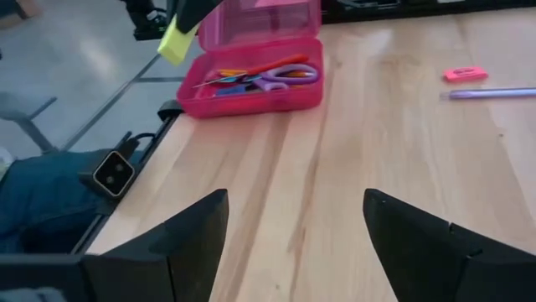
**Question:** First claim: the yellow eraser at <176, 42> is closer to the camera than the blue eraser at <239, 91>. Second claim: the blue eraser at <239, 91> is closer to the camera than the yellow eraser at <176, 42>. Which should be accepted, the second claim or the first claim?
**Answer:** The first claim

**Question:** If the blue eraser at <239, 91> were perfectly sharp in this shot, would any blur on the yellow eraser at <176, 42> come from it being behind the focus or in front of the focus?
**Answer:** In front of the focus

